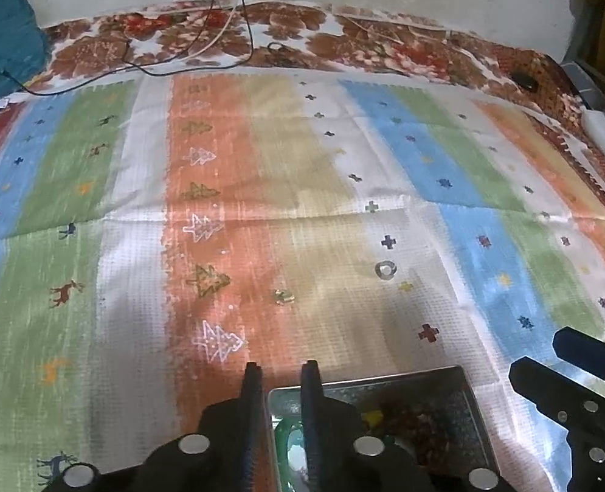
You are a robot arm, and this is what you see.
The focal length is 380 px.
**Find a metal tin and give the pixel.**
column 463, row 389

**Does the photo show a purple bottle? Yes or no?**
No

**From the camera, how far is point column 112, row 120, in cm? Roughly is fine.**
~50 centimetres

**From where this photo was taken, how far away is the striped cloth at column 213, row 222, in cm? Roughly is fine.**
~39 centimetres

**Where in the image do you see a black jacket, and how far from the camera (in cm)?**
I don't see any black jacket in this image.

